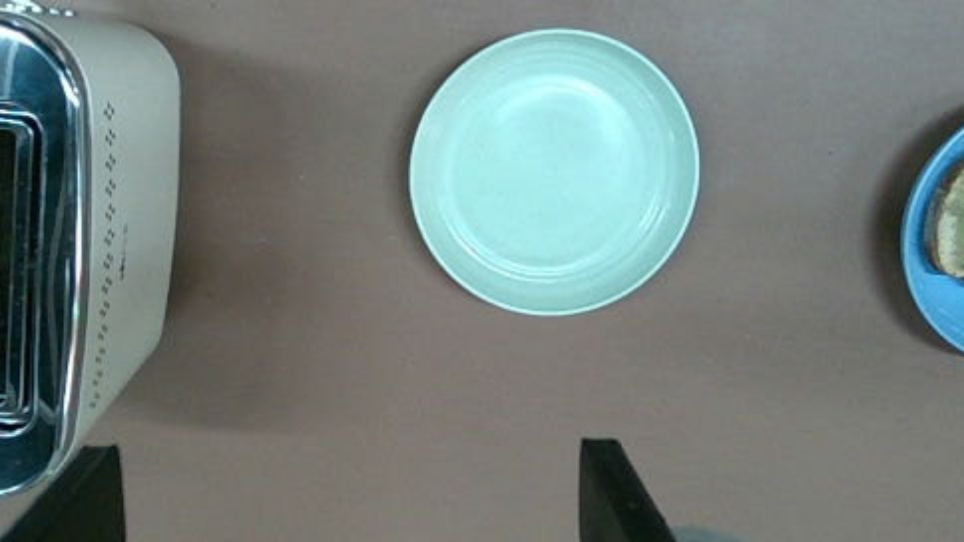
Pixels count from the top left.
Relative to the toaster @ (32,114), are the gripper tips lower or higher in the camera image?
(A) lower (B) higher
(A)
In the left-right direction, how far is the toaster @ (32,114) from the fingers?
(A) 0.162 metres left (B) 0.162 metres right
(A)
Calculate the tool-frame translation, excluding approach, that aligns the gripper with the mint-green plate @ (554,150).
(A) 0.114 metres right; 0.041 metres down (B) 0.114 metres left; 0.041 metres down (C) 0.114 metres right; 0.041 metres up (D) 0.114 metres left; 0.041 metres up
(C)
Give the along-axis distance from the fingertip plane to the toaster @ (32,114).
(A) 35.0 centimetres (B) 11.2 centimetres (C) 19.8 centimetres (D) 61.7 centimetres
(C)
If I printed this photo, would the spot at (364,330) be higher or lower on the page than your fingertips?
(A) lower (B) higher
(B)
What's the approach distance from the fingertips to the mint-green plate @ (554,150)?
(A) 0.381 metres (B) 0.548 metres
(A)
